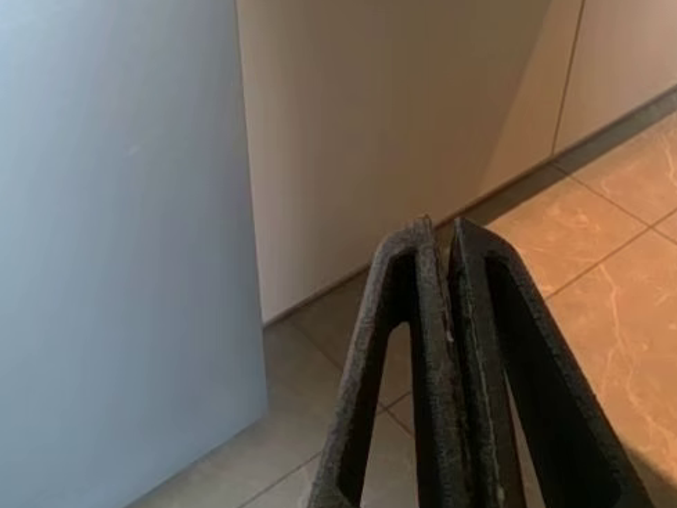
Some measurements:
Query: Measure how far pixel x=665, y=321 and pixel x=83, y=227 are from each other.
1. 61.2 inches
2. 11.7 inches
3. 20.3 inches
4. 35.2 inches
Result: 4
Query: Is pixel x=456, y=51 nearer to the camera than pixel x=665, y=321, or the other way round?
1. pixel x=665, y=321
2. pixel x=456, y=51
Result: 2
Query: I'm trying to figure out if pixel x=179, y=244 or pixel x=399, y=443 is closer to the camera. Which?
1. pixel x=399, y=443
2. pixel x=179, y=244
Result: 2
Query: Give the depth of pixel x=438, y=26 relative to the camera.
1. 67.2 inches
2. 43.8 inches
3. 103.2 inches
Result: 2
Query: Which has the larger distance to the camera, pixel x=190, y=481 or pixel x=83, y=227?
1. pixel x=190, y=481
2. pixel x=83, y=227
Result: 1
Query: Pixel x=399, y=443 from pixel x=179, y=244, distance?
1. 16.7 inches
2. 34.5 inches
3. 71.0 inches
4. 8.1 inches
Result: 1
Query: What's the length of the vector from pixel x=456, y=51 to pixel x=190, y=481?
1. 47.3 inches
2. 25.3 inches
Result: 2
